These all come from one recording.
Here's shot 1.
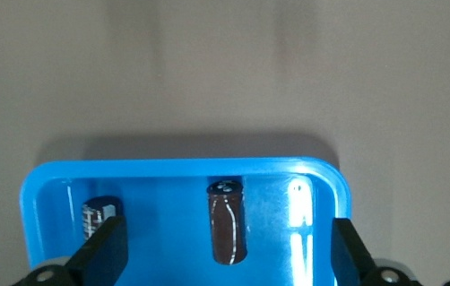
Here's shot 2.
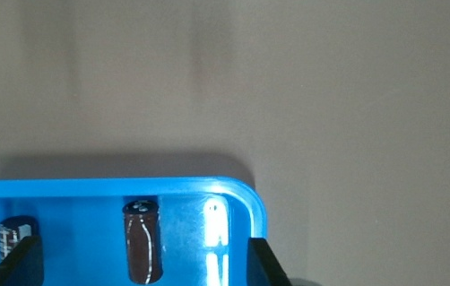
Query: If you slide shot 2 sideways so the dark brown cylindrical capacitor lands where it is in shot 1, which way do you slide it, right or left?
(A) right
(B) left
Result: (A) right
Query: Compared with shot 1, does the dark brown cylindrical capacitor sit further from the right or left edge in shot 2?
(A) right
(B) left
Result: (A) right
